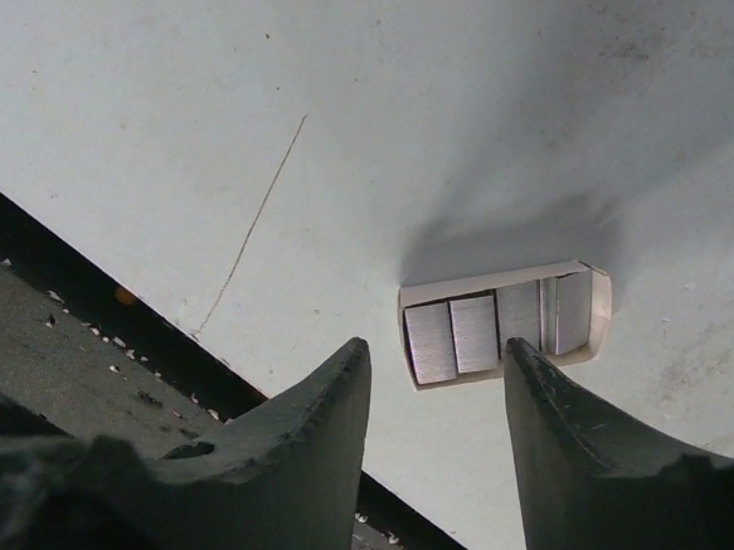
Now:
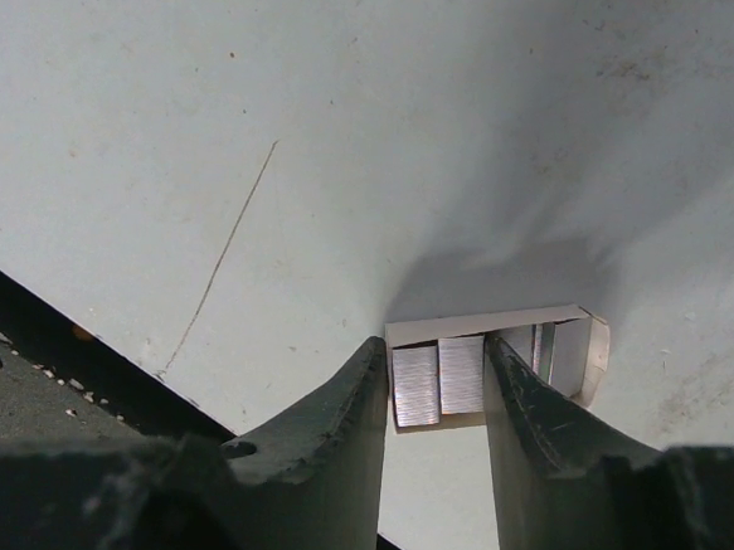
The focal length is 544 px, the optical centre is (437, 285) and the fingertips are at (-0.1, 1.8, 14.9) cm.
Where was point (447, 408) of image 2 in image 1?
[463, 367]
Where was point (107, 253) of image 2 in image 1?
[151, 219]
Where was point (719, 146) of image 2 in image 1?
[714, 122]
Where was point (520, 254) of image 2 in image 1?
[526, 218]
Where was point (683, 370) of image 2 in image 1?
[682, 339]
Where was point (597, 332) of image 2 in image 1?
[598, 284]
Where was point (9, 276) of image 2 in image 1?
[63, 239]
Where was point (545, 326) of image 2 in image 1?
[549, 281]
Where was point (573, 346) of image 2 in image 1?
[576, 300]
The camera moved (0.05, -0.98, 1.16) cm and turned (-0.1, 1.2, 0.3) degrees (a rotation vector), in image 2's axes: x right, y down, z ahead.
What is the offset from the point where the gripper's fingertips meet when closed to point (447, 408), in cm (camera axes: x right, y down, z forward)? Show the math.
In image 1: (463, 367)
Lens distortion: small
Without the rotation = (463, 367) rotated by (0.1, -1.2, -0.3) degrees = (452, 366)
Parallax in y = 366 - 408 = -42 px
Pixels from centre = 366 - 285 = 81 px
Depth = (focal length * move down - pixels from centre * move ahead) / parallax = (544 * (-0.98) - 81 * 1.16) / (-42) = (-533.12 - 93.96) / (-42) = -627.08 / (-42) = 14.9 cm
Right of the camera = (x - centre x) * depth / focal length = (447 - 437) * 14.9 / 544 = 0.3 cm
Down from the camera = (y - centre y) * depth / focal length = (408 - 285) * 14.9 / 544 = 3.4 cm
From the fingertips = (right, down, depth) - fingertips = (0.3, 3.4, 14.9) - (-0.1, 1.8, 14.9) = (0.4, 1.6, 0.0) cm
Between the fingers? yes
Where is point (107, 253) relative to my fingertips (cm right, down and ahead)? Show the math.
In image 1: (151, 219)
Lens distortion: small
Without the rotation = (151, 219) rotated by (0.1, -1.2, -0.3) degrees = (136, 219)
Parallax in y = 219 - 253 = -34 px
Pixels from centre = 219 - 285 = -66 px
Depth = (focal length * move down - pixels from centre * move ahead) / parallax = (544 * (-0.98) - (-66) * 1.16) / (-34) = (-533.12 - (-76.56)) / (-34) = -456.56 / (-34) = 13.4 cm
Right of the camera = (x - centre x) * depth / focal length = (107 - 437) * 13.4 / 544 = -8.1 cm
Down from the camera = (y - centre y) * depth / focal length = (253 - 285) * 13.4 / 544 = -0.8 cm
From the fingertips = (right, down, depth) - fingertips = (-8.1, -0.8, 13.4) - (-0.1, 1.8, 14.9) = (-8.0, -2.6, -1.5) cm
Between the fingers? no
